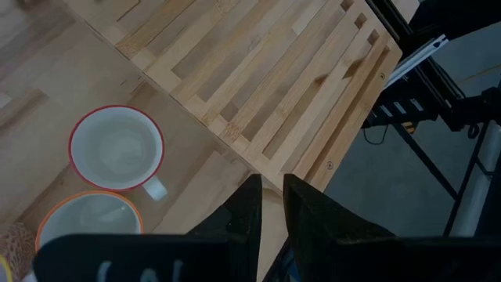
Is the orange-rimmed mug @ (96, 211) closer to the image's right edge than to its left edge?
no
Trimming the image from the top edge downward, which of the red-rimmed mug @ (115, 148) or the orange-rimmed mug @ (96, 211) stays visible longer?
the orange-rimmed mug
Which is nearer to bumping into the bottom border of the picture: the orange-rimmed mug @ (96, 211) or the red-rimmed mug @ (115, 148)?
the orange-rimmed mug
